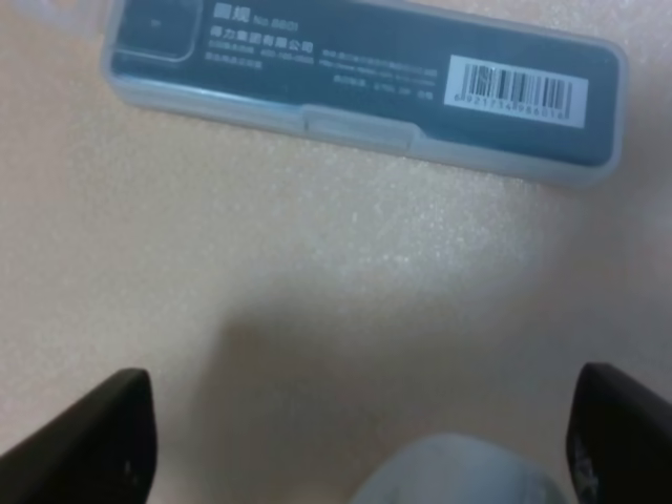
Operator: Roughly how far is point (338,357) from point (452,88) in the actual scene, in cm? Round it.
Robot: 6 cm
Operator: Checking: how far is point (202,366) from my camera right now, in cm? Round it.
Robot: 14 cm
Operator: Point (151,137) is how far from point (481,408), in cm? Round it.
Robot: 10 cm
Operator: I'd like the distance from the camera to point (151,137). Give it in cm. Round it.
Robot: 15 cm
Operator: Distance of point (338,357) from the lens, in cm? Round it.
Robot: 14 cm
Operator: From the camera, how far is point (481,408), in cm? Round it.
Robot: 14 cm
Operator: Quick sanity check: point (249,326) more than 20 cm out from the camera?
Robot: no
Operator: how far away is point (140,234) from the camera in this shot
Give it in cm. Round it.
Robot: 14 cm
